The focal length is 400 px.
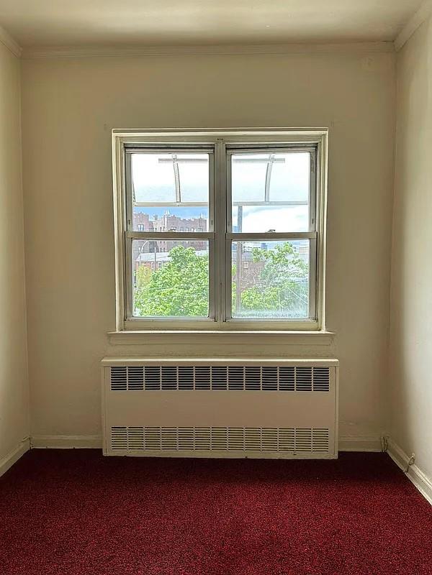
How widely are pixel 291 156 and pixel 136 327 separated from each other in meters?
1.67

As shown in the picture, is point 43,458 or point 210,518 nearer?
point 210,518

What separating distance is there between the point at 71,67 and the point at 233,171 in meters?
1.30

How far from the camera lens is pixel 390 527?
1.98 meters

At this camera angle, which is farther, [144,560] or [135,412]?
[135,412]

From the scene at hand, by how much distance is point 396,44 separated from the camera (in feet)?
8.53

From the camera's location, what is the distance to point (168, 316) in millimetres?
2941

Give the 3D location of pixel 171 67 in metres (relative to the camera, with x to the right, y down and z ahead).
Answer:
(-0.30, -1.49, 2.69)

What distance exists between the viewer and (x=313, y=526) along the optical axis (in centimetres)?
199

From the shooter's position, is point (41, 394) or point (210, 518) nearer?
point (210, 518)

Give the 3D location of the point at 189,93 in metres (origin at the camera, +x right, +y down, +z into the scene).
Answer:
(-0.18, -1.31, 2.70)

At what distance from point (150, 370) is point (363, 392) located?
149 cm

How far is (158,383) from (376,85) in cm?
248

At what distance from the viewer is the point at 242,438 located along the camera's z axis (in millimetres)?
2703

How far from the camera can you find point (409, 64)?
250 cm

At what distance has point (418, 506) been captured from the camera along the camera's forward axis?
7.08 feet

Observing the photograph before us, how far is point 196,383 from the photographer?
8.87 ft

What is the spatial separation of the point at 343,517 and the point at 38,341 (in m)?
2.22

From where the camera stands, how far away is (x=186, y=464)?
2.62 meters

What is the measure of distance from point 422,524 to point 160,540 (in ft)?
4.29

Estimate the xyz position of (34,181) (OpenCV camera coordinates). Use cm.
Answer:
(-126, -73, 276)
